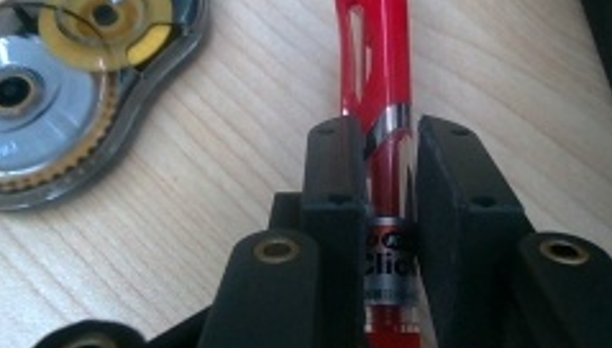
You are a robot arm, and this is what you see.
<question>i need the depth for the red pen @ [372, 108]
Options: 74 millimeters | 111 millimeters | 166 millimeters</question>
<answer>111 millimeters</answer>
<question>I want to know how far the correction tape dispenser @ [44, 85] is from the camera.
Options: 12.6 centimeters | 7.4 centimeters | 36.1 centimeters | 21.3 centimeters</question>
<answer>12.6 centimeters</answer>
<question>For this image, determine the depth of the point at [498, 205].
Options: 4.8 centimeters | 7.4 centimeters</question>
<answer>7.4 centimeters</answer>
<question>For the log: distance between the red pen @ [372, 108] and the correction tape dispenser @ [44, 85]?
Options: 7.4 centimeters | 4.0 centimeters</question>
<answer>7.4 centimeters</answer>
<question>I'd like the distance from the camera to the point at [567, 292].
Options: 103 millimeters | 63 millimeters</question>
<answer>63 millimeters</answer>
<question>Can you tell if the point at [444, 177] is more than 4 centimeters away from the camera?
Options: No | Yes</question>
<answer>Yes</answer>
